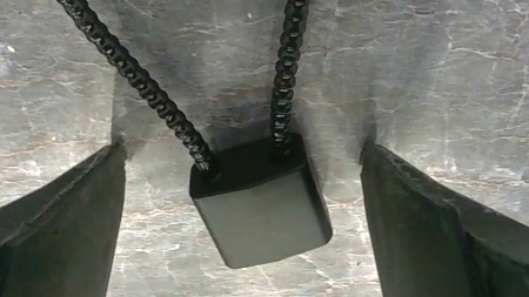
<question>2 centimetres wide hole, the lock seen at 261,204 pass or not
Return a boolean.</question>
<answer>false</answer>
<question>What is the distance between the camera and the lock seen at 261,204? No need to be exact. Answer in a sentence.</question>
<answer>The range from the camera to the lock seen at 261,204 is 14 centimetres.</answer>
